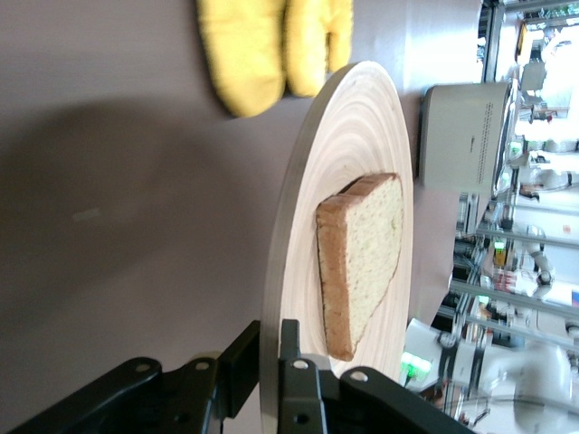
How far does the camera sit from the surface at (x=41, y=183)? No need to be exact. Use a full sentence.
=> The depth of the surface at (x=41, y=183) is 0.21 m.
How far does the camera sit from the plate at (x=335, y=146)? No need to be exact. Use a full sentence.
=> The depth of the plate at (x=335, y=146) is 0.22 m.
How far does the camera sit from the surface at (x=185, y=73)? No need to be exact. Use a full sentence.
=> The depth of the surface at (x=185, y=73) is 0.28 m.
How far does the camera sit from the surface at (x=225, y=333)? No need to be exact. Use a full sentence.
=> The depth of the surface at (x=225, y=333) is 0.36 m.
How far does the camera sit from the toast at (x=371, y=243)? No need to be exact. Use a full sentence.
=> The depth of the toast at (x=371, y=243) is 0.25 m.
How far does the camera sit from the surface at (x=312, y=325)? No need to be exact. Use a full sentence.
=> The depth of the surface at (x=312, y=325) is 0.23 m.
